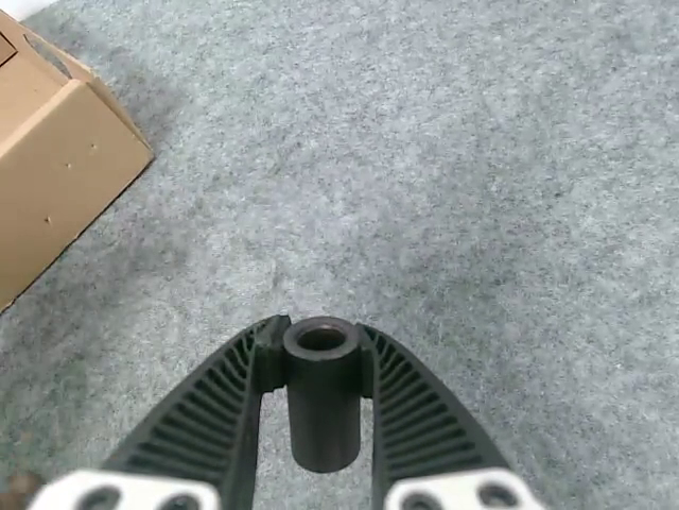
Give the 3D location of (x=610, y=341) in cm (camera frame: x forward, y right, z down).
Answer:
(20.5, 11.1, 3.7)

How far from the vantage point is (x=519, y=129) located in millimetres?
256

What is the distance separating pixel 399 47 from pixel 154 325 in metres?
0.217

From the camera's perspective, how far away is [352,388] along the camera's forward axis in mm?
122

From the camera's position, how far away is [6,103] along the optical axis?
0.345 metres

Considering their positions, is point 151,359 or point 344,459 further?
point 151,359

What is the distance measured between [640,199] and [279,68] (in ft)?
0.723

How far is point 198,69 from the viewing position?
321 mm

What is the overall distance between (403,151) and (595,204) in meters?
0.100

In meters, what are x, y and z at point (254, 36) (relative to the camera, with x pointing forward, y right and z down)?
(0.325, -0.065, -0.148)

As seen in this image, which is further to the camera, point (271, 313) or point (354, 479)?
point (271, 313)

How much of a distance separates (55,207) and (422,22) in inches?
9.53

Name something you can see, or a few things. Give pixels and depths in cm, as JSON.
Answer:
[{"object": "black sleeve", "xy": [323, 410], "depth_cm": 12.2}]

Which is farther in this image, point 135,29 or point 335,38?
point 135,29

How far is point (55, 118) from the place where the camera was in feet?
0.763

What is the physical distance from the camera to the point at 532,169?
0.245 m

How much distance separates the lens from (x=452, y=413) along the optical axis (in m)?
0.094

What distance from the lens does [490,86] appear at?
0.271 metres
